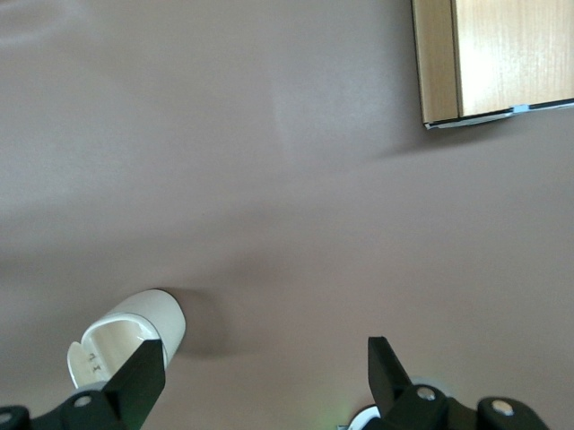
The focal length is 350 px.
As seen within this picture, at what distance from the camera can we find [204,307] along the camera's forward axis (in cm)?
68.1

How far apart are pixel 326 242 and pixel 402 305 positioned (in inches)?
7.73

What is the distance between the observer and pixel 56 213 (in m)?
0.655

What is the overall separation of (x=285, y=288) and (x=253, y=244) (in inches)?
4.24

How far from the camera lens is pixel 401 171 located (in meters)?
0.621

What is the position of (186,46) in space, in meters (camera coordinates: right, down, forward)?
(-0.181, -0.294, 0.593)

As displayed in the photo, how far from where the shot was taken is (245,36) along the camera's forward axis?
0.587 m

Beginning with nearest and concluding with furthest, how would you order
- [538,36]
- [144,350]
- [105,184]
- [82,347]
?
[144,350], [538,36], [82,347], [105,184]

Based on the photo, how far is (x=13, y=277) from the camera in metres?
0.683

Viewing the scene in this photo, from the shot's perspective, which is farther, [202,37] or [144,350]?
[202,37]

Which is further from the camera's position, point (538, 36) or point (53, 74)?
point (53, 74)

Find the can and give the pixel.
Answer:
(135, 334)

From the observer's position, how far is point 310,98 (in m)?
0.603

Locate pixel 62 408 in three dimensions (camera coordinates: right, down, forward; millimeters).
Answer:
(-62, 52, 93)

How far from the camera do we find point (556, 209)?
625 millimetres

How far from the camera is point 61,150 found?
24.91 inches

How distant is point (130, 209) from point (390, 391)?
64.1 centimetres

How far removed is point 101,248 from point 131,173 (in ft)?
0.531
